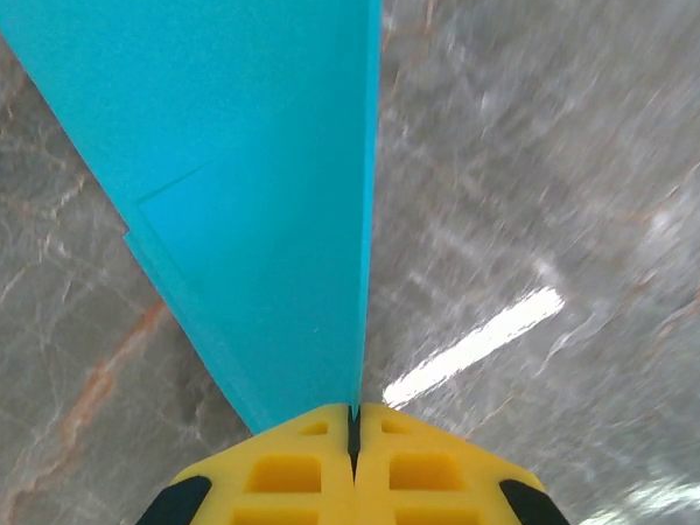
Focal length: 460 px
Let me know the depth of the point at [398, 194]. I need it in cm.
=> 11.6 cm
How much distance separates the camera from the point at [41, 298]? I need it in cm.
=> 10.6 cm
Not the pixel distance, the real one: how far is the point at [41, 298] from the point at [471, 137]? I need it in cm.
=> 11.2 cm
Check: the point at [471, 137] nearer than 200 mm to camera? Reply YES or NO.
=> YES
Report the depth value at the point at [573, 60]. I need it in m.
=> 0.120 m
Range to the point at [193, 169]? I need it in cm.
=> 10.8 cm
